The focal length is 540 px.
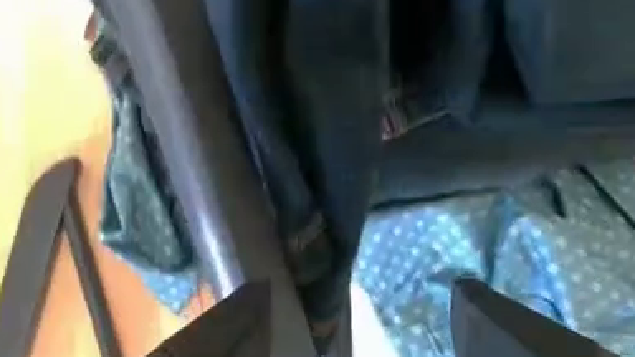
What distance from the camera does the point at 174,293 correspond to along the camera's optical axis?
269 mm

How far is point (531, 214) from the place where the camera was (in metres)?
0.263

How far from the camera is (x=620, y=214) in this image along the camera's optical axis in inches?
10.77

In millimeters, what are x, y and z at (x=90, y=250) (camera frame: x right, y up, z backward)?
(-120, -38, -277)

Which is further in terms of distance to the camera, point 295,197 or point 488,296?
point 295,197

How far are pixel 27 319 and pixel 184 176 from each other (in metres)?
0.203

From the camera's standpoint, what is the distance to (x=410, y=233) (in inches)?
10.73

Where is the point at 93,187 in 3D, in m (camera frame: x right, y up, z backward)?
(-0.120, -0.005, -0.283)

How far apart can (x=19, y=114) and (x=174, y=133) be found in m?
0.221

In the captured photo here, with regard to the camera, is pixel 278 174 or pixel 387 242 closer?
pixel 278 174

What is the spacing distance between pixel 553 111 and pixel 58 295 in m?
0.256

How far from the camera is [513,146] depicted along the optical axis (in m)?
0.245

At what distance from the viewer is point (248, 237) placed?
0.123 meters

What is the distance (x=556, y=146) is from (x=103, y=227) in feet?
0.713

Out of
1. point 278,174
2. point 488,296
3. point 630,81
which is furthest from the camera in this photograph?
point 630,81

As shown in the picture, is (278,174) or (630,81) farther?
(630,81)

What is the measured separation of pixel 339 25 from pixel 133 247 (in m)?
0.170

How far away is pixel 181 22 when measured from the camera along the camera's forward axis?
11.0 centimetres

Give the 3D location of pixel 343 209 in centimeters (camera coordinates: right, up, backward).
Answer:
(0.7, -0.8, -14.0)

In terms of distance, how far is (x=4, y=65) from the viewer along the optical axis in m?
0.292

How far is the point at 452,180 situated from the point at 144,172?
0.488ft

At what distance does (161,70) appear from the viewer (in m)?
0.108

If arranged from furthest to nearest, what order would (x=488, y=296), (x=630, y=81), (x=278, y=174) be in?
(x=630, y=81) > (x=278, y=174) > (x=488, y=296)
